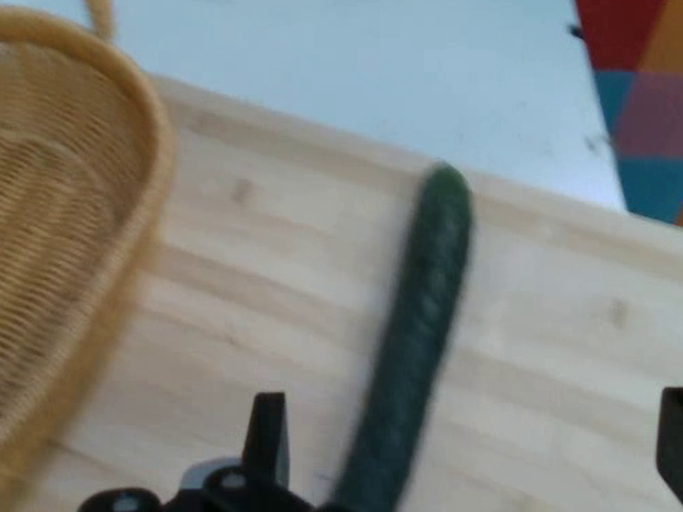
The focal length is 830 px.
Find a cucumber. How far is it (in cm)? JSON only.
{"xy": [370, 485], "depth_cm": 39.9}
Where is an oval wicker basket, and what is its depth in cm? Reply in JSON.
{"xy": [32, 131], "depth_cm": 56.8}
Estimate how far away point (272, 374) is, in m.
0.477
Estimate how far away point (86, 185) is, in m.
0.545
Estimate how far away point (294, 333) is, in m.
0.494
